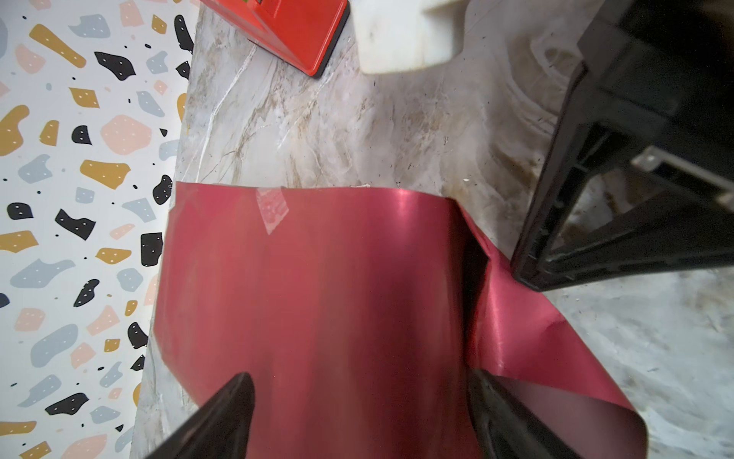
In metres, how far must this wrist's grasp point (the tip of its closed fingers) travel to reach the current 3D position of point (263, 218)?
0.087

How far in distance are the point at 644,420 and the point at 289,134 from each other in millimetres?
290

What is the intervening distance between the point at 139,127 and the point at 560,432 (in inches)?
23.78

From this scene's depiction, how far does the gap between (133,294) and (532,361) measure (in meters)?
0.586

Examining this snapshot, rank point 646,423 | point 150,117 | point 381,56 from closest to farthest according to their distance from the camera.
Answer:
point 381,56 → point 646,423 → point 150,117

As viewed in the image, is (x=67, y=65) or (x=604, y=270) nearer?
(x=604, y=270)

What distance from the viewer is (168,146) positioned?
45.3 cm

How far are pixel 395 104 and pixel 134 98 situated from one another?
0.467m

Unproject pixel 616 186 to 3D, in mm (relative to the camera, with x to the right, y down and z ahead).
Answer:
(112, -23, 112)

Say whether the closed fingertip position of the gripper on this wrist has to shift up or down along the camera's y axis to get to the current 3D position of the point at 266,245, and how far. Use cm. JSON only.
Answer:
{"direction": "up", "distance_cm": 5.0}

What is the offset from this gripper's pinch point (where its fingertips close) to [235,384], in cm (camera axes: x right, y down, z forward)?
(-4.1, -0.7, -0.8)

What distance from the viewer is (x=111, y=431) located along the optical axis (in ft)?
1.490

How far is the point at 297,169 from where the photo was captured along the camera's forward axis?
0.790ft

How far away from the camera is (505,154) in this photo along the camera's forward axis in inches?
5.46

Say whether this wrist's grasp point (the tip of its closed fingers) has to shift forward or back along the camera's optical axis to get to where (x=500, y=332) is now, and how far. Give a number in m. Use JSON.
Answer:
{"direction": "forward", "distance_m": 0.028}

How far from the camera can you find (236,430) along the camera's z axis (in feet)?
0.269

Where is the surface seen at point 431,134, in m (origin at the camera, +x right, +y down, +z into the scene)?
(0.045, -0.065, 0.164)

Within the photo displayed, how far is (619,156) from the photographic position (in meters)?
0.066

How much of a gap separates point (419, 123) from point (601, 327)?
0.140 m

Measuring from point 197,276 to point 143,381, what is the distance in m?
0.431

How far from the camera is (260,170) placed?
27.7 cm

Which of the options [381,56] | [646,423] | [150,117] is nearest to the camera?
[381,56]

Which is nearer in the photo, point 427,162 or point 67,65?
point 427,162

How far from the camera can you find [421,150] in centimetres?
16.8

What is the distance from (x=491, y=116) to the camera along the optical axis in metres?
0.144

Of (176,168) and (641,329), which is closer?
(641,329)

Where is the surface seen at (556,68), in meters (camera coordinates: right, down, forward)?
(0.098, -0.082, 0.128)
